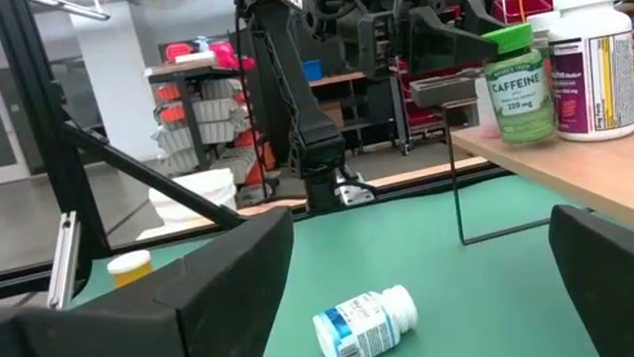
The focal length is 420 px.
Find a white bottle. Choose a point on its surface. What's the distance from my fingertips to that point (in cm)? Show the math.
Where the fingertips would meet: at (420, 220), depth ≈ 10.9 cm
White bottle: at (362, 326), depth ≈ 34.2 cm
Ahead = object depth − fingertip depth = 34.2 − 10.9 = 23.3 cm
Right of the fingertips ≈ -2.5 cm
Down from the fingertips ≈ 12.6 cm
Total distance = √(ahead² + right² + down²) = √(23.3² + (-2.5)² + 12.6²) = 26.6 cm
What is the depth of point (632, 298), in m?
0.076
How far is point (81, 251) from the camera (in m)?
0.619
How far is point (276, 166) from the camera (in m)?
3.929
